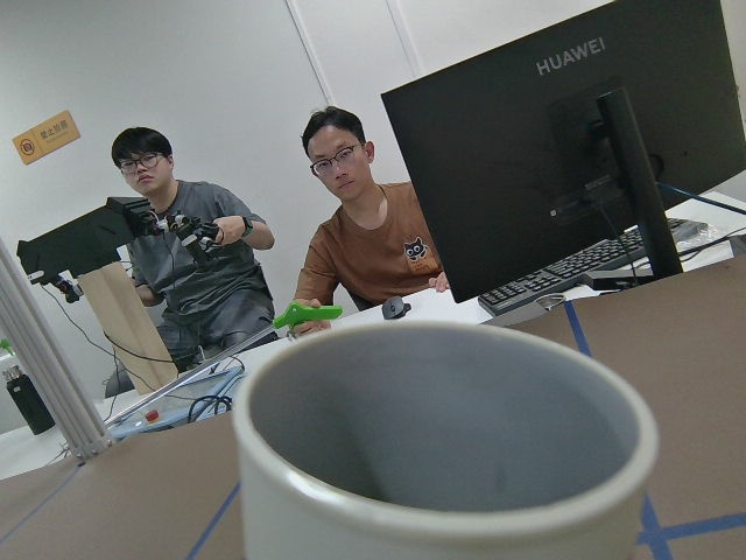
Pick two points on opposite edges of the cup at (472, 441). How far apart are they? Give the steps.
Real size ≈ 7.9 cm
Edge pixels: (237, 441), (657, 441)
Apparent size = 657 − 237 = 420 px
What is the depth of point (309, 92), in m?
2.566
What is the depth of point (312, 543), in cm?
8.4
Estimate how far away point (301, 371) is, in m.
0.134
